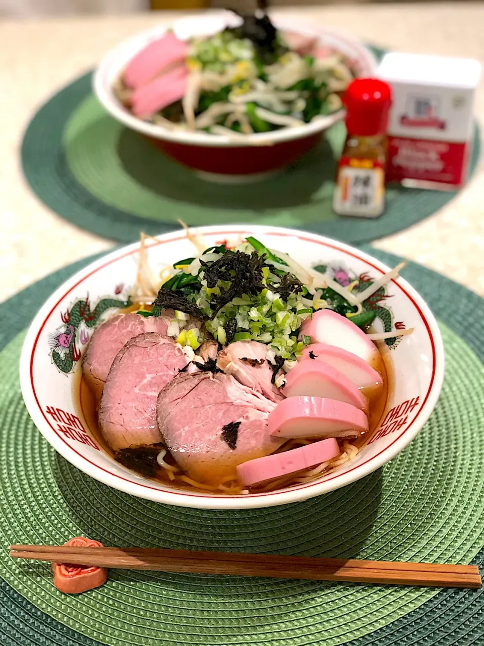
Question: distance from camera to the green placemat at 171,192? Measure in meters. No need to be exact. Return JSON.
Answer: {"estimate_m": 0.76}

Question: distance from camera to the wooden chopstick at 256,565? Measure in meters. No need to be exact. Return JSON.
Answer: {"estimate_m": 0.49}

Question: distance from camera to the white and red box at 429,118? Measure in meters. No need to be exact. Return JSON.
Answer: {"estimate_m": 0.72}

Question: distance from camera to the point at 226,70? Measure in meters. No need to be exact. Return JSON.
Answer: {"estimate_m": 0.76}

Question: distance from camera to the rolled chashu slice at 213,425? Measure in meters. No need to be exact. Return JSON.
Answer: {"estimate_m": 0.51}

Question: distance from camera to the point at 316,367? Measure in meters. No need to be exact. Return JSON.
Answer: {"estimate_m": 0.51}

